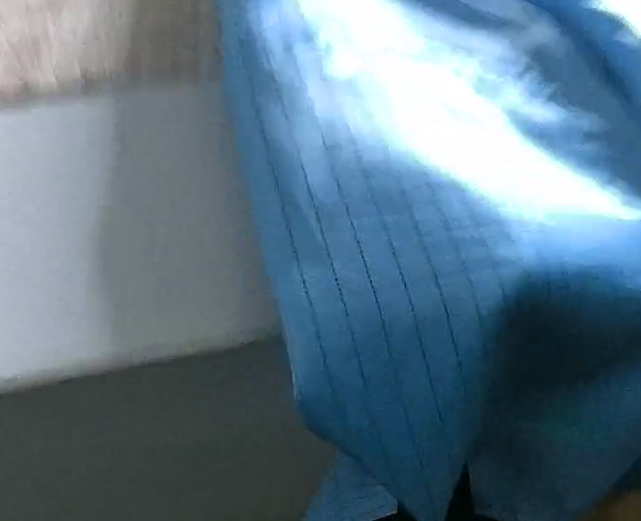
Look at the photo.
sensor-to-spot at [24, 385] distance ... 9.5 centimeters.
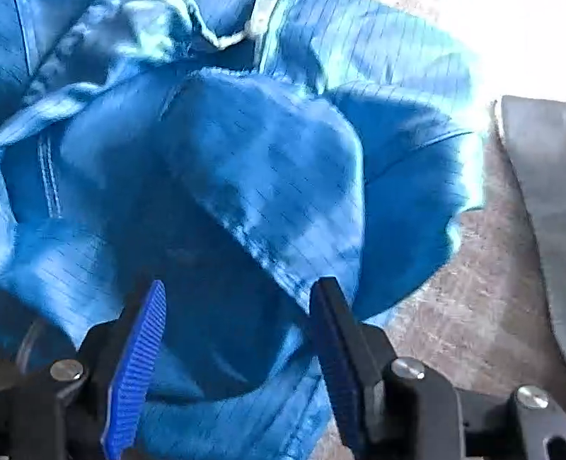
sensor-to-spot at [541, 223] distance ... 24.8 centimeters.
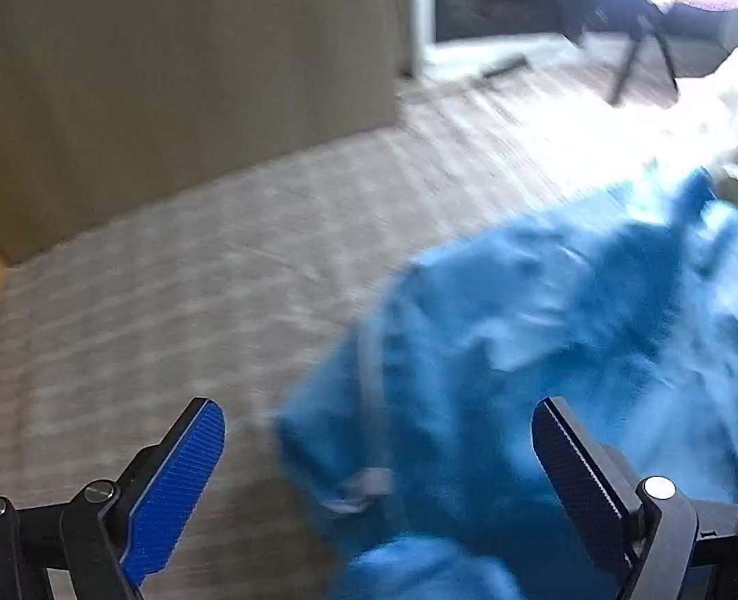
sensor-to-spot at [517, 312] distance ... 23.6 centimeters.
